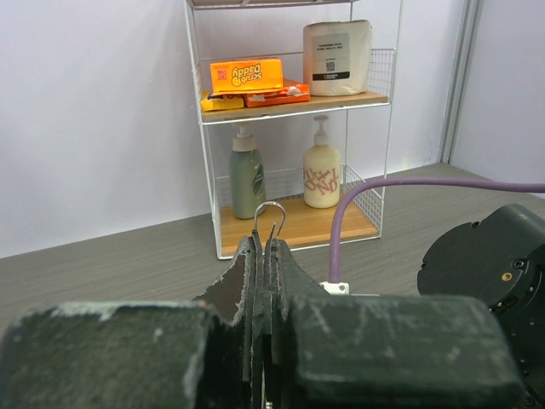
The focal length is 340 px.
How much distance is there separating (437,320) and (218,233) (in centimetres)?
58.6

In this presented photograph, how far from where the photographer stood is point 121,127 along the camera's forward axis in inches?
25.19

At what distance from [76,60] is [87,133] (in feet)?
0.415

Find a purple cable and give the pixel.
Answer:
(399,181)

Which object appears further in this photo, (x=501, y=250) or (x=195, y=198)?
(x=195, y=198)

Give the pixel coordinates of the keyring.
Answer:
(269,203)

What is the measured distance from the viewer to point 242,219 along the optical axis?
2.247 feet

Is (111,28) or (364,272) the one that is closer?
(364,272)

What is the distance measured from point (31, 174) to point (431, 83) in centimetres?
93.2

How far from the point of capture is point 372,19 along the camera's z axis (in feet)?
2.419

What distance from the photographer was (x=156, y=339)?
31mm

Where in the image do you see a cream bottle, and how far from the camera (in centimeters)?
(321, 171), 66.9 centimeters

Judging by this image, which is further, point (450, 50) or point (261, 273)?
point (450, 50)

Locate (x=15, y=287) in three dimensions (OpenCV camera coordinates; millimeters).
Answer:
(-425, 134, 546)

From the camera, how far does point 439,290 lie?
16.9 centimetres

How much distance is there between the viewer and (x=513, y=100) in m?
0.766

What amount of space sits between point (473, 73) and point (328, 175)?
51.4 centimetres

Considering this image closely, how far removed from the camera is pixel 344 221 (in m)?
0.659

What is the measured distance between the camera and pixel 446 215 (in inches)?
26.82

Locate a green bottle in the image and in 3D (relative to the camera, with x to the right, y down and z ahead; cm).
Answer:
(246,179), at (-5.1, -5.2, 64.5)

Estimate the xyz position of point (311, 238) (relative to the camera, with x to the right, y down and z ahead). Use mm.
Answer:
(69, 58, 608)
